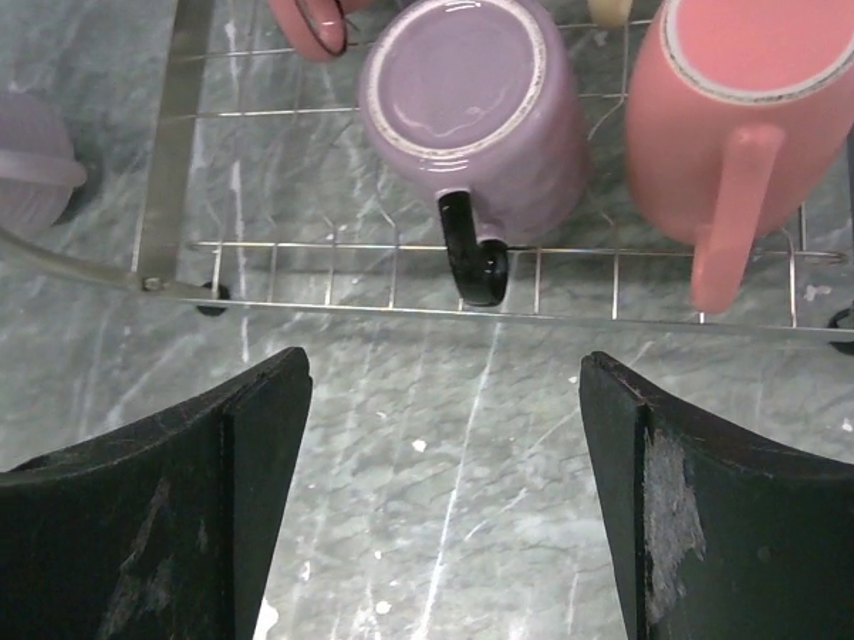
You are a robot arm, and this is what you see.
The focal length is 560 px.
(1) Suppose two copies of the pale yellow cup slid sideways at the same speed in opposite directions. Which way, left or right, is the one that exits the photo first going?
Options: left | right
Solution: right
(2) Would a coin placed midway between the black handle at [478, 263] and the pale yellow cup be on the right of the pale yellow cup in the photo?
Options: yes | no
Solution: no
